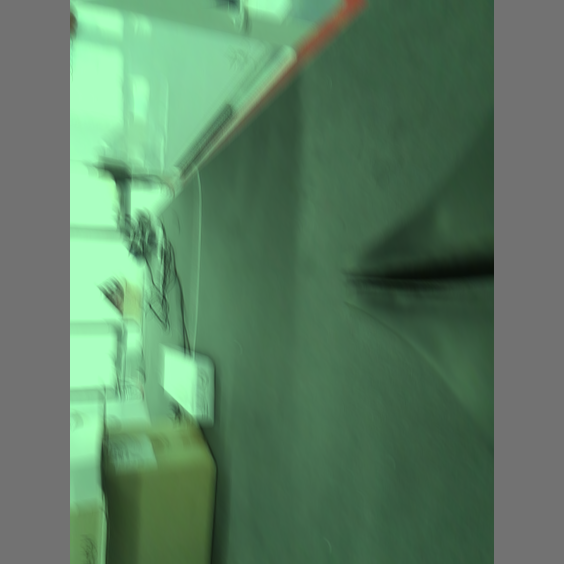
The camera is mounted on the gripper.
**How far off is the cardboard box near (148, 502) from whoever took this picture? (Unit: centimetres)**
approx. 95.0 cm

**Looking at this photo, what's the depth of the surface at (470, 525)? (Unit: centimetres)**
approx. 31.4 cm

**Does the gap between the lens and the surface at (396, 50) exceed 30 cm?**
yep

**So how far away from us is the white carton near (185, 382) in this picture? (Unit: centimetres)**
approx. 114.3 cm

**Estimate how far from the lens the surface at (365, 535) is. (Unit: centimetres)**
approx. 43.5 cm

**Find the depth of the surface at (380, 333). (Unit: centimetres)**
approx. 42.1 cm

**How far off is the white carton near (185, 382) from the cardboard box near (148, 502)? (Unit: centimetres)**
approx. 28.9 cm

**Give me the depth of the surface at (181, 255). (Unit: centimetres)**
approx. 155.6 cm

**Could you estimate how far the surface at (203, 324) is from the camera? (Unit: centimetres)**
approx. 117.9 cm

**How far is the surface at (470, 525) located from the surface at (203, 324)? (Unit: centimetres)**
approx. 92.4 cm

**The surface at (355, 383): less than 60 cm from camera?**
yep

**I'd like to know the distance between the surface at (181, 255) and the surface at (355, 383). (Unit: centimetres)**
approx. 118.5 cm

